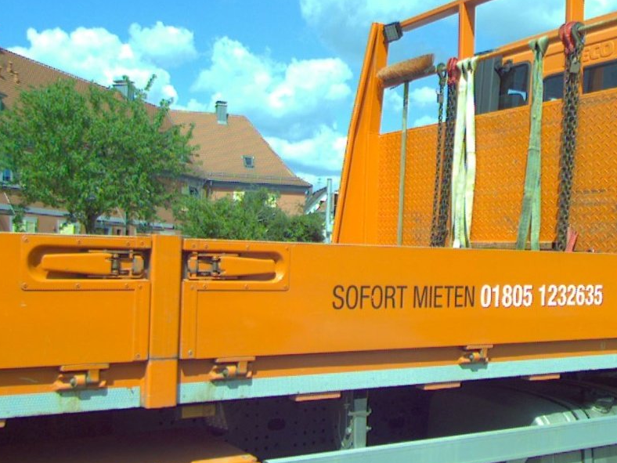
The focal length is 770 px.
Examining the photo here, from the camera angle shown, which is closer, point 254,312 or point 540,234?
point 254,312

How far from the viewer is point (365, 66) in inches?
205

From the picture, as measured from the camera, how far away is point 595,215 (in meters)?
3.71

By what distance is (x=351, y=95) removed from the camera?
5131 millimetres

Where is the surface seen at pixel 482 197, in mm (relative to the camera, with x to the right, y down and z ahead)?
(991, -184, 4384)

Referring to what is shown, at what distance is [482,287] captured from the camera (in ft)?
8.14

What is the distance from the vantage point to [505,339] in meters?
2.57

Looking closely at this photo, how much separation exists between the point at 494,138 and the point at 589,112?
0.68 meters

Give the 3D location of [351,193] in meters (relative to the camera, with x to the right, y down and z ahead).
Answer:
(0.30, -0.25, 5.27)

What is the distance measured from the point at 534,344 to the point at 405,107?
8.56ft

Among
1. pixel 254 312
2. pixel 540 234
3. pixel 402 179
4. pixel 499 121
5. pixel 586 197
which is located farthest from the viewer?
pixel 402 179

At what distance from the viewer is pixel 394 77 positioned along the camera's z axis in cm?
518

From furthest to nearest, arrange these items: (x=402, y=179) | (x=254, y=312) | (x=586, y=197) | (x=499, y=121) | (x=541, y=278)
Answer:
(x=402, y=179), (x=499, y=121), (x=586, y=197), (x=541, y=278), (x=254, y=312)

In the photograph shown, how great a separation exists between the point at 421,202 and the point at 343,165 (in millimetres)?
639

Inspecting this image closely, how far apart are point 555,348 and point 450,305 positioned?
0.57m

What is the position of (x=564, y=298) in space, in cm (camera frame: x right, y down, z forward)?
(90, 23, 269)

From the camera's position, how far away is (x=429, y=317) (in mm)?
2381

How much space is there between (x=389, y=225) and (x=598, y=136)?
5.64 ft

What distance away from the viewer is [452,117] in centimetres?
457

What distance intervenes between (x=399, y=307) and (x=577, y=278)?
0.79 m

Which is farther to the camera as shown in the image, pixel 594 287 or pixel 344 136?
pixel 344 136

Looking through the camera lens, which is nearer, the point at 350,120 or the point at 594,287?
the point at 594,287

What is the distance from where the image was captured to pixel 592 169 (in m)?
3.72
